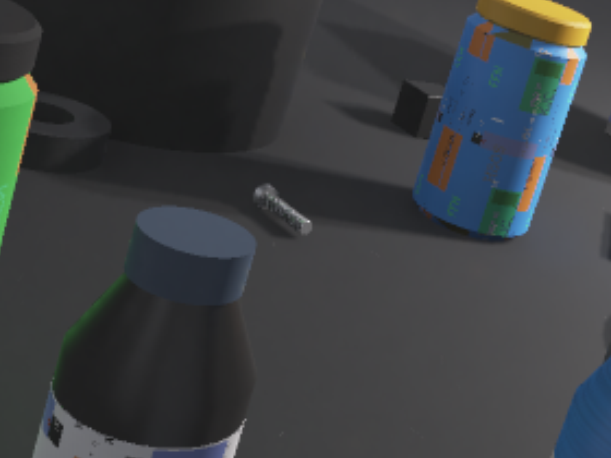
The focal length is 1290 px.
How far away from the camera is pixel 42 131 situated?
2.186ft

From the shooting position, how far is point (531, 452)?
523 mm

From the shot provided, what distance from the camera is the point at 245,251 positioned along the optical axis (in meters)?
0.332

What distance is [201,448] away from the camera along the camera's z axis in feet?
1.102

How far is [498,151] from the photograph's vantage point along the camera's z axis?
72.1cm

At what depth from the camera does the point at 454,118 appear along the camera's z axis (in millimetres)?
730

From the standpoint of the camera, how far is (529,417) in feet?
1.808
